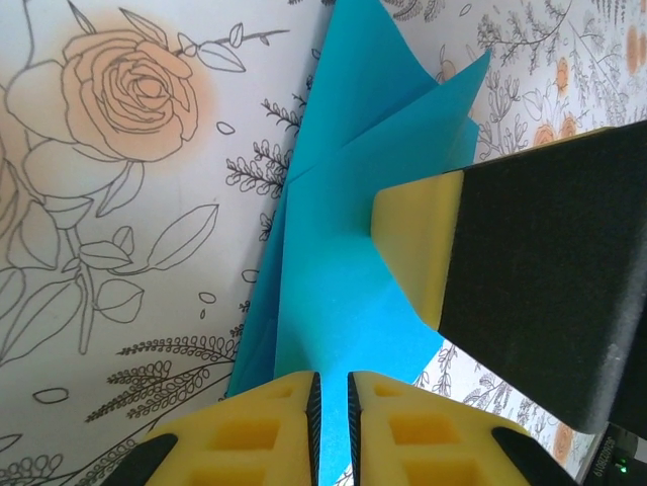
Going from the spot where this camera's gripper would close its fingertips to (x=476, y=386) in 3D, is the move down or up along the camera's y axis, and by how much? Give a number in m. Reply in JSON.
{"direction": "down", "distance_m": 0.034}

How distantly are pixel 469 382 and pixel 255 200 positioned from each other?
0.457 feet

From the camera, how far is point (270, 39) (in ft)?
0.330

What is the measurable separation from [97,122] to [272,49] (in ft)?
0.156

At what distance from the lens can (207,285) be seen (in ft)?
0.306

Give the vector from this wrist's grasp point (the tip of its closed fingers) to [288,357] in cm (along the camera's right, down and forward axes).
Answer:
(-1.2, -0.3, 1.4)

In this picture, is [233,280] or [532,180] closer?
[532,180]

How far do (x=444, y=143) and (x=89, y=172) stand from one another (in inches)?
4.46

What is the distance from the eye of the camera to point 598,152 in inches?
2.48

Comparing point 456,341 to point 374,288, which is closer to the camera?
point 456,341

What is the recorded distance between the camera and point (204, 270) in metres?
0.093

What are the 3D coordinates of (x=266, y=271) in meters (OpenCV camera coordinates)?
(-0.016, 0.007, 0.103)

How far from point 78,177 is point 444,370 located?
14.9 cm

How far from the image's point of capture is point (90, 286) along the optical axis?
7.7 cm

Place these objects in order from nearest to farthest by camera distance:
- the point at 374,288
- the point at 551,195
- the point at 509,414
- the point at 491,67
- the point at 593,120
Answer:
the point at 551,195 → the point at 374,288 → the point at 491,67 → the point at 509,414 → the point at 593,120

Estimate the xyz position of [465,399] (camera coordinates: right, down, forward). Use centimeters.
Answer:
(6.4, 7.2, 18.1)

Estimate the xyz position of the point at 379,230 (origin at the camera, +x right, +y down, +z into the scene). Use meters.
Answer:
(0.015, -0.004, 0.115)

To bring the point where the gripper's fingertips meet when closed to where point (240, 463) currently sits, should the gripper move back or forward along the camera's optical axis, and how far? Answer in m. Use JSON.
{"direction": "back", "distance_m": 0.036}

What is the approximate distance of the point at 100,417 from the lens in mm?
80

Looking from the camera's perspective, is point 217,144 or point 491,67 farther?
point 491,67

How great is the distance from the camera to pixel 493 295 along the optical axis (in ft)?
0.256

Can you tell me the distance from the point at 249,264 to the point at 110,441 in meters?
0.048

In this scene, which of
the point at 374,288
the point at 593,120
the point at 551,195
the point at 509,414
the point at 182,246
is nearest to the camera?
the point at 551,195

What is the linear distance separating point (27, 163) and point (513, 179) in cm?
8.8

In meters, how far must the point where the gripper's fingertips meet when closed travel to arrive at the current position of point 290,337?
0.020

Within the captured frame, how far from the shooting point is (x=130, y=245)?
0.081m

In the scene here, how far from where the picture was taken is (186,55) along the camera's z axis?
0.087 metres
